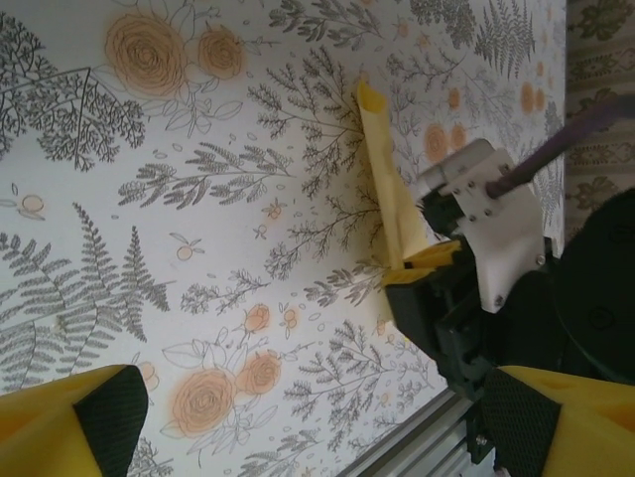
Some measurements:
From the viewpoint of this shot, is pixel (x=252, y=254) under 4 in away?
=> no
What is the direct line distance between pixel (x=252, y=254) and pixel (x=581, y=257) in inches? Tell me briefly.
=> Best guess: 7.0 in.
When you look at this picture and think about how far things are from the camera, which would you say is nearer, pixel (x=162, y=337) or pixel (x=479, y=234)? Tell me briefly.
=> Pixel (x=479, y=234) is closest.
